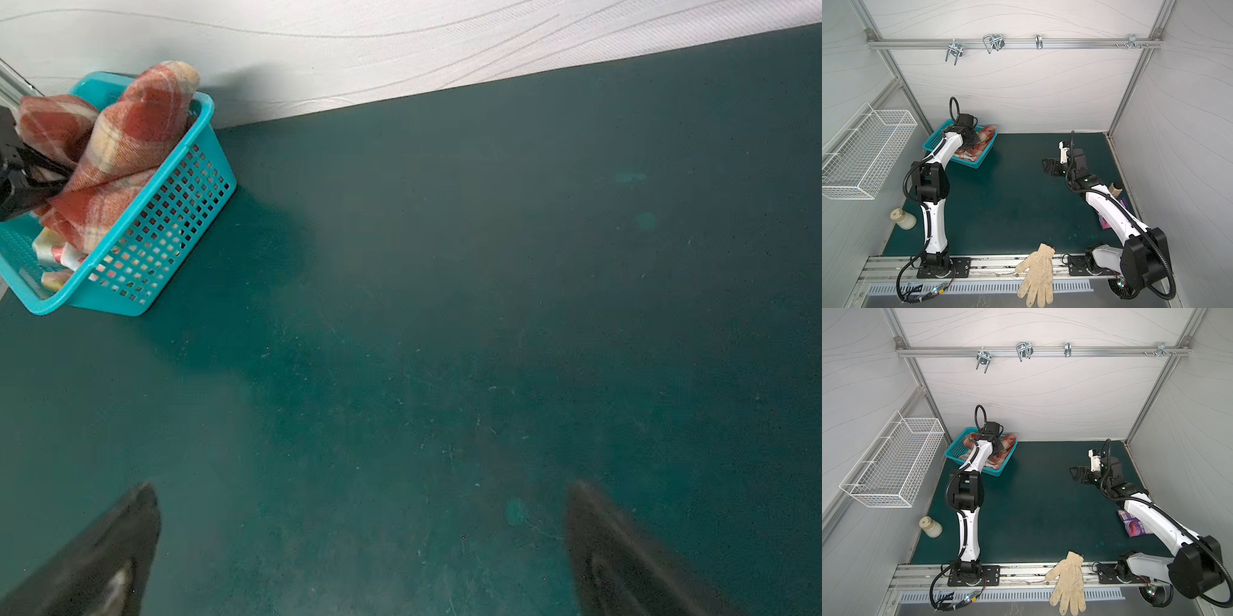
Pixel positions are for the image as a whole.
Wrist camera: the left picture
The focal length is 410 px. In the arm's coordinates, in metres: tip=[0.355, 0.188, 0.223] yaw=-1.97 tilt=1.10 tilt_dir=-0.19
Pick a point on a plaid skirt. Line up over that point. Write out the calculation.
Plaid skirt: at (130, 132)
Going straight down, the gripper lands at: (477, 543)
Gap right in the picture ≈ -0.244 m
Gap up in the picture ≈ 0.307 m
Picture right, in the arm's axes = (cos(yaw), sin(yaw)) = (cos(-1.97), sin(-1.97)) = (-0.389, -0.921)
Picture up, in the arm's axes = (-sin(yaw), cos(yaw)) = (0.921, -0.389)
Move = gap right × picture right + gap up × picture up = -0.244 × (-0.389, -0.921) + 0.307 × (0.921, -0.389) = (0.378, 0.105) m
New position = tip + move = (0.355, 0.188) + (0.378, 0.105) = (0.733, 0.293) m
Distance to move = √(0.378² + 0.105²) = 0.392 m
Lined up before moving (within 0.02 m)? 0.392 ≥ 0.02, so no
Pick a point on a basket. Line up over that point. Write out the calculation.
Basket: at (146, 292)
Going straight down, the gripper lands at: (477, 543)
Gap right in the picture ≈ -0.325 m
Gap up in the picture ≈ 0.234 m
Picture right, in the arm's axes = (cos(yaw), sin(yaw)) = (cos(-1.97), sin(-1.97)) = (-0.389, -0.921)
Picture up, in the arm's axes = (-sin(yaw), cos(yaw)) = (0.921, -0.389)
Move = gap right × picture right + gap up × picture up = -0.325 × (-0.389, -0.921) + 0.234 × (0.921, -0.389) = (0.342, 0.208) m
New position = tip + move = (0.355, 0.188) + (0.342, 0.208) = (0.697, 0.396) m
Distance to move = √(0.342² + 0.208²) = 0.400 m
Lined up before moving (within 0.02 m)? 0.400 ≥ 0.02, so no
